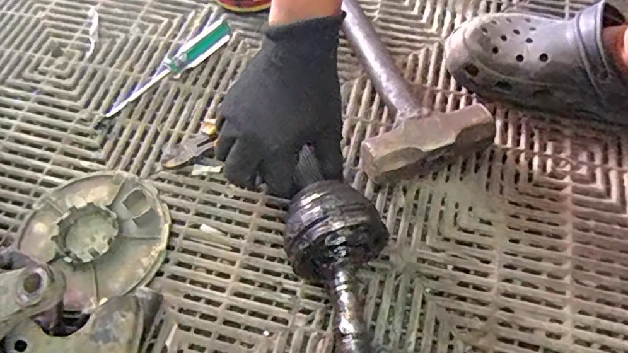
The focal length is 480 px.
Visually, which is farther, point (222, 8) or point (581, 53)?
point (222, 8)

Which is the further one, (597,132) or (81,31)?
(81,31)

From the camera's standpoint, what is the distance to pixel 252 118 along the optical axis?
38.3 centimetres

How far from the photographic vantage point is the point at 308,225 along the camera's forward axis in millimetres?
369

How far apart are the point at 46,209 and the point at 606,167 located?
0.538 m

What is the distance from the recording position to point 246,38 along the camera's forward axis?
1.896 feet

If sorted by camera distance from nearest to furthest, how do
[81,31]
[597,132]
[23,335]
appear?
[23,335] → [597,132] → [81,31]

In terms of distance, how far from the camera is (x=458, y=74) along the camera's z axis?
0.510 m

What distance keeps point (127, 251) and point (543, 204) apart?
0.387 meters

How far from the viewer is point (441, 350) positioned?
39.6 centimetres

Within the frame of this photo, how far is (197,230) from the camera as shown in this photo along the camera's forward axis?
454 millimetres

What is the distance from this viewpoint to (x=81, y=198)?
464 millimetres

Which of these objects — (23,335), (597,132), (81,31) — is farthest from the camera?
(81,31)

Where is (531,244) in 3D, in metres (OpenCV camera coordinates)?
(0.197, 0.062, 0.440)

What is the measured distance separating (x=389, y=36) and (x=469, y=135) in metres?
0.186

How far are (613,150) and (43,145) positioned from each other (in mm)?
579

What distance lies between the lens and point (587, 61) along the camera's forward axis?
455 millimetres

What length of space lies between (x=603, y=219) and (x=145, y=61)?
0.505 meters

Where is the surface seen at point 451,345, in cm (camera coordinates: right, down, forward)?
(11.3, 13.9, 39.8)

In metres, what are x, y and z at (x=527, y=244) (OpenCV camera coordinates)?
(0.193, 0.062, 0.440)

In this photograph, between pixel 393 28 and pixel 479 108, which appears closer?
pixel 479 108

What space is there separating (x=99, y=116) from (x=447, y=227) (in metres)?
0.375

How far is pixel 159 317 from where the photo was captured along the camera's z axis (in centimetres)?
41.3
